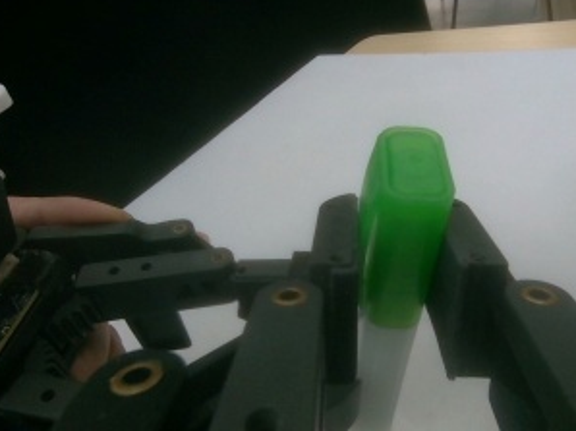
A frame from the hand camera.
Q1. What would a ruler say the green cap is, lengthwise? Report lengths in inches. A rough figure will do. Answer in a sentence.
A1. The true length of the green cap, not its pixel size, is 2in.

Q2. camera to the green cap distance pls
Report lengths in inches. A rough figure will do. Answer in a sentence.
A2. The camera depth at the green cap is 3in.

